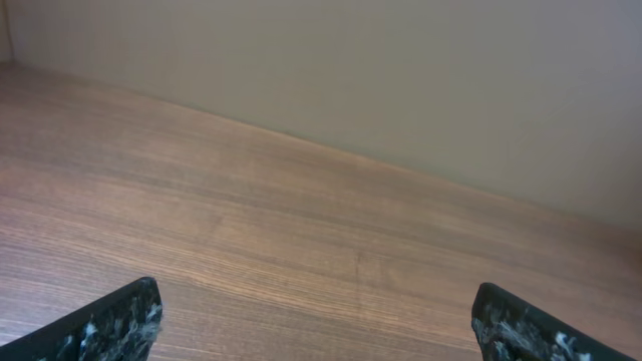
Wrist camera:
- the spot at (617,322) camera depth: 42 cm
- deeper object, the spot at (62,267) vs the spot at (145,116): the spot at (145,116)
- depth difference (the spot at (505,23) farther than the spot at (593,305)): 10 cm
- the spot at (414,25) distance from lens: 54 cm
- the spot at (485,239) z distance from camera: 50 cm
